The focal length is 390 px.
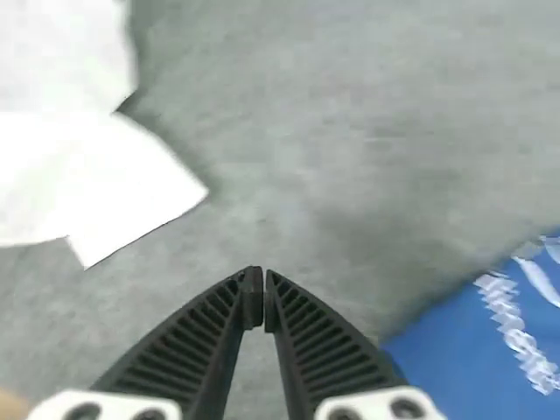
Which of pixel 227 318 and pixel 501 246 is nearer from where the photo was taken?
pixel 227 318

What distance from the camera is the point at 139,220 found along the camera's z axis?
22.0 centimetres

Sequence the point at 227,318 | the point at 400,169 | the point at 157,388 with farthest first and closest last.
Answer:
the point at 400,169
the point at 227,318
the point at 157,388

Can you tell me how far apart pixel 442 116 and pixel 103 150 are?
0.209m

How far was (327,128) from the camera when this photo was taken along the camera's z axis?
0.802 feet

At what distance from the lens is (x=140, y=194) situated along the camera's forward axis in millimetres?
221

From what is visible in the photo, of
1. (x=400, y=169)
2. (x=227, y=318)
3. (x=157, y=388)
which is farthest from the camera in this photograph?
(x=400, y=169)

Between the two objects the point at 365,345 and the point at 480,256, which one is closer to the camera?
the point at 365,345

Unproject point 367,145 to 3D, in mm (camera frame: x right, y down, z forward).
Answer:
(51, -41, 250)

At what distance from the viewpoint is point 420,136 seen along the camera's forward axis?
25.7 cm

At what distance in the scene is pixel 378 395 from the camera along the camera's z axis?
0.248ft

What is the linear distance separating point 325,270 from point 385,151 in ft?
0.278

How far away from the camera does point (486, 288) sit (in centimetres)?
23.0

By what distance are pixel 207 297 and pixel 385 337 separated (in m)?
0.173

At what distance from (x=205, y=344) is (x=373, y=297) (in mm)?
173

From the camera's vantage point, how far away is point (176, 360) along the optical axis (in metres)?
0.090

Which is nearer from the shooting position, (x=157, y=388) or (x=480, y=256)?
(x=157, y=388)

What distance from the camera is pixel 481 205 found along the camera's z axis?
26.2 centimetres

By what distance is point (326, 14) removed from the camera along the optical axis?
24.6cm

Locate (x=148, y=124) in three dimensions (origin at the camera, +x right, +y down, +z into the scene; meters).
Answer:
(-0.078, -0.048, 0.222)

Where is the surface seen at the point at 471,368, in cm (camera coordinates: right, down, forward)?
(10.3, 8.9, 22.2)

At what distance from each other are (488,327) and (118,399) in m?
0.213

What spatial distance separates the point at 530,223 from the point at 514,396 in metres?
0.113
